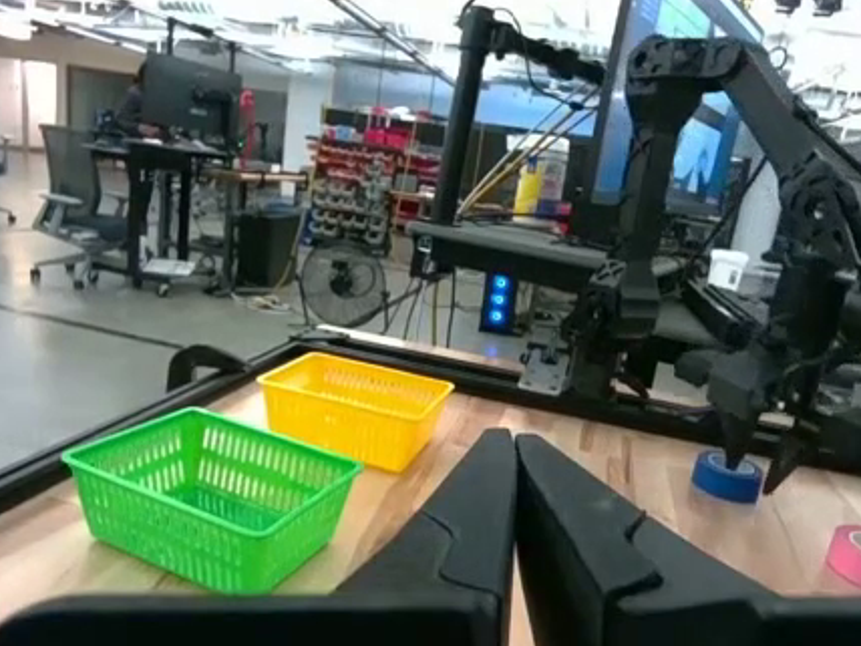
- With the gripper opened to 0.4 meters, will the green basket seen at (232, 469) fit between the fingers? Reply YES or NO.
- YES
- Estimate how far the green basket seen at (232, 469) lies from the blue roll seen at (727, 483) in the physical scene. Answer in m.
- 0.488 meters
